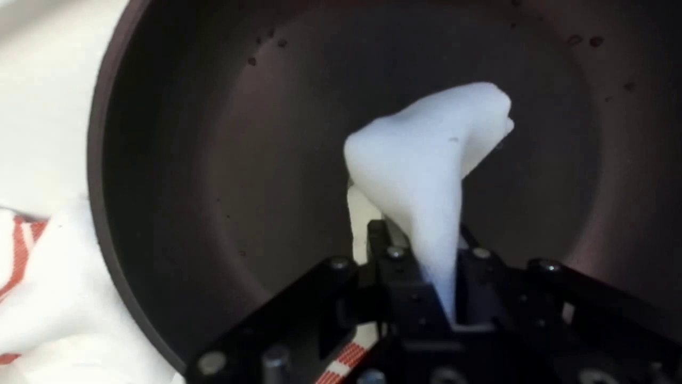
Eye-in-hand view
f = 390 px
- Estimate the real-world distance between pixel x=83, y=261 and pixel x=55, y=280. Measure in millimeters.
- 19 mm
- Depth reading at pixel x=451, y=150 (millimeters)?
- 146 mm
- What's the depth of pixel x=83, y=261 in this frame (millimeters)?
- 221 mm
- depth from camera for pixel x=55, y=280
Measure in millimeters.
- 221 mm
- Depth of pixel x=597, y=186 from the viewer (millimeters)?
- 225 mm
